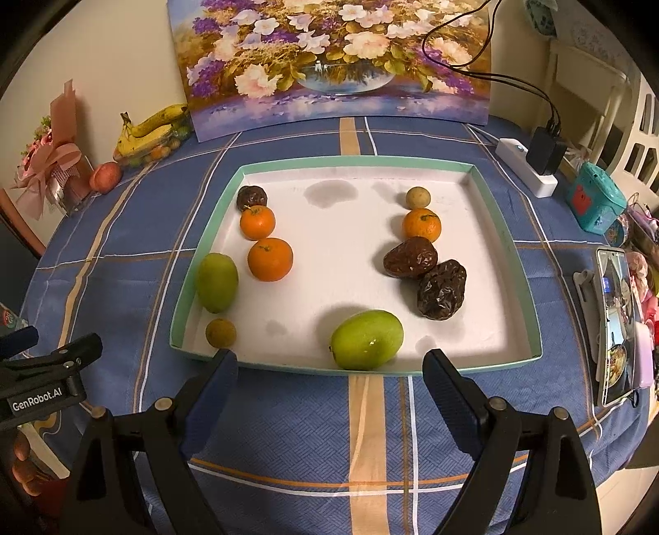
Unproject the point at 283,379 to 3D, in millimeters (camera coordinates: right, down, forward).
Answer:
(-34, 73, 177)

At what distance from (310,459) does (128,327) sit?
0.230m

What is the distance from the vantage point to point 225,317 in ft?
0.679

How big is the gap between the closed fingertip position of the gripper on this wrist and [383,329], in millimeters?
43

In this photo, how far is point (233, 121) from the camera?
1.274 feet

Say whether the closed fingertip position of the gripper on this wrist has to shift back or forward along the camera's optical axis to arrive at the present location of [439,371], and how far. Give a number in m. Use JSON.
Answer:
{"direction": "back", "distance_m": 0.044}

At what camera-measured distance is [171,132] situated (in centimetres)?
38.2

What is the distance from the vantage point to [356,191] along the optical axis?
0.271 meters

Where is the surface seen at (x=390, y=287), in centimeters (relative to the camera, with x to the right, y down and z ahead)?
(5.2, 0.4, 20.7)

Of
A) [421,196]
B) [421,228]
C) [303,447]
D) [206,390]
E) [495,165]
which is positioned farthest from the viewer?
[495,165]

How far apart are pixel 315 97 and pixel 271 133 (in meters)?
0.104

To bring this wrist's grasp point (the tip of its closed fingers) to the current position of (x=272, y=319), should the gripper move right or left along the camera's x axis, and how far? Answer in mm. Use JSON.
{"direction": "left", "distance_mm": 47}

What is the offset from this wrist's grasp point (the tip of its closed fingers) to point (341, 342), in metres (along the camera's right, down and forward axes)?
(0.007, 0.001, 0.025)

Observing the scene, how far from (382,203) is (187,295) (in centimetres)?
21.4

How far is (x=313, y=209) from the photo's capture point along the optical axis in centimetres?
26.2

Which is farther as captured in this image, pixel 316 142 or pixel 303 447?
pixel 316 142

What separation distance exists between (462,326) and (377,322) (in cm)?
8.1

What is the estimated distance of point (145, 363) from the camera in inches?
7.46

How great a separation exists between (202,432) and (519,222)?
1.108 feet

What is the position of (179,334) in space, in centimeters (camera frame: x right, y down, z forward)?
(-12.4, 4.4, 18.1)

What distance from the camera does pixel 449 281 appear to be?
0.560 ft

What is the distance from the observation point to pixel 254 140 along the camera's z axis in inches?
14.57

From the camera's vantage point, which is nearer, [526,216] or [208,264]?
[208,264]

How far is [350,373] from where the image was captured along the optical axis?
6.00 inches

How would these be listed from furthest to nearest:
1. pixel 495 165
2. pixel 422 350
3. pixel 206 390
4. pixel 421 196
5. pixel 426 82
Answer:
pixel 426 82, pixel 495 165, pixel 421 196, pixel 422 350, pixel 206 390

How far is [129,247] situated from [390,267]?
0.345 m
